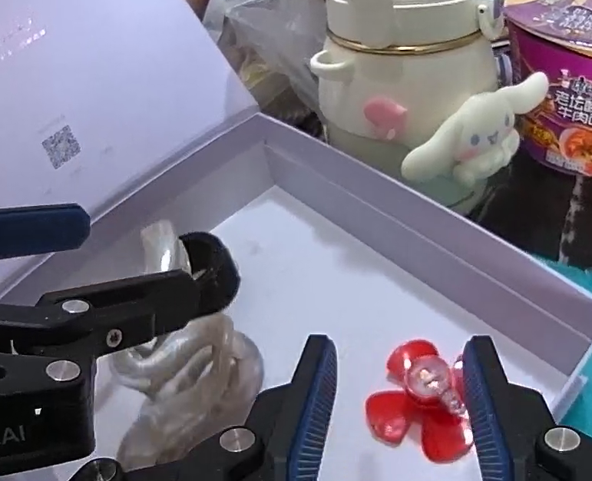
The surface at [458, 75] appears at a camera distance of 197mm.
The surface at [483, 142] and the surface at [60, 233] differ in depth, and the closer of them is the surface at [60, 233].
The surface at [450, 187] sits 223mm from the camera.
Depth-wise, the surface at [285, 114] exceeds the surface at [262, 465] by 223mm.
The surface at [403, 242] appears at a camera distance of 220mm.
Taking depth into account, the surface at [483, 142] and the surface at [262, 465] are 176mm apart.
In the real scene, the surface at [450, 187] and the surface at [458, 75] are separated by 56mm, point to point.
